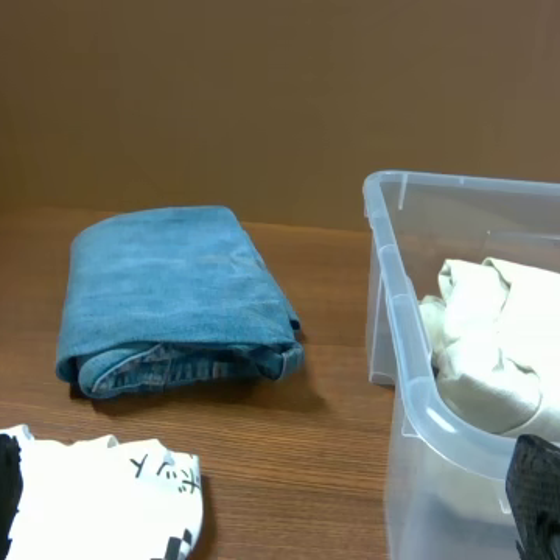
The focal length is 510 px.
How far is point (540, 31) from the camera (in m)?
0.491
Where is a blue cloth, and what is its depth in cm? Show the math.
Location: (179, 313)
Edges: (64, 311), (277, 287)
Apparent size = √((277 - 64)² + (311 - 287)²) = 214 px
True size ≈ 16.3 cm
Depth = focal length · true size / apparent size = 510 · 16.3 / 214 = 38.8 cm
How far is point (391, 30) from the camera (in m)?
0.505
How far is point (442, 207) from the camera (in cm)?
37.8
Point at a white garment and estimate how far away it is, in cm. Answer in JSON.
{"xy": [109, 504], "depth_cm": 24.3}
